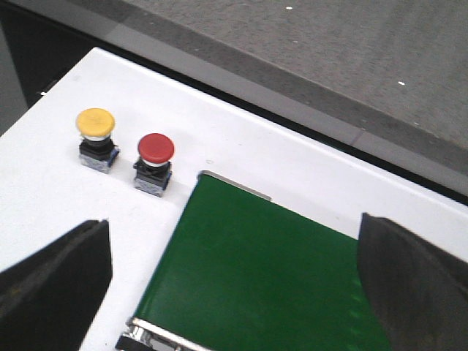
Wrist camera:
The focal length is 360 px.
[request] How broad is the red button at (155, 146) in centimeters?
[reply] 3.6 centimetres
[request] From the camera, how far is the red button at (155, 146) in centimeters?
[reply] 37.5 centimetres
